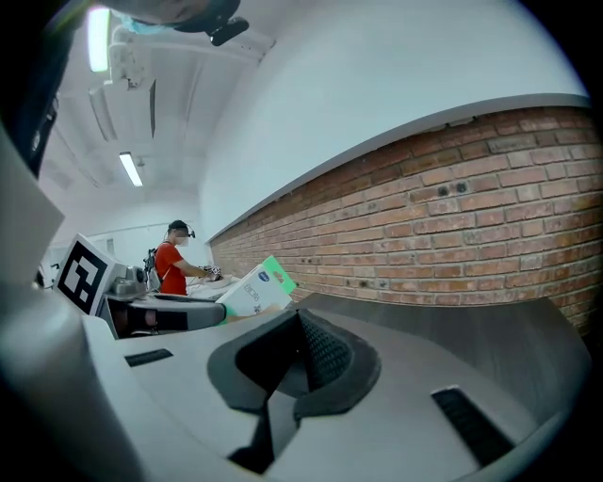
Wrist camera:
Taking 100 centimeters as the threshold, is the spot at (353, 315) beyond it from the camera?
no
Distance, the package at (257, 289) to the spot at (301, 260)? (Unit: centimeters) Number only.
77.1
